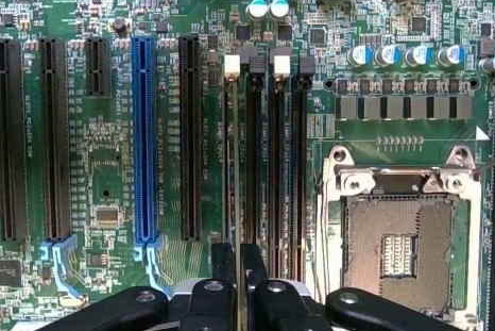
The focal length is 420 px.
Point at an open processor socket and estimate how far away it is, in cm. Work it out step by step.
Position in the image: (402, 239)
Edges: (315, 239), (480, 238)
Size in the image = sqrt((480 - 315)**2 + (239 - 238)**2) = 165 px
True size ~ 7.8 cm
Distance from the camera = focal length * true size / size in the image = 420 * 7.8 / 165 = 19.9 cm
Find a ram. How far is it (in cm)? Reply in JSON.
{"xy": [232, 165], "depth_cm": 19.1}
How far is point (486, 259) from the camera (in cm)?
19.5
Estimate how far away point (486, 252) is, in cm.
19.4
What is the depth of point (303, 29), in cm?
18.9
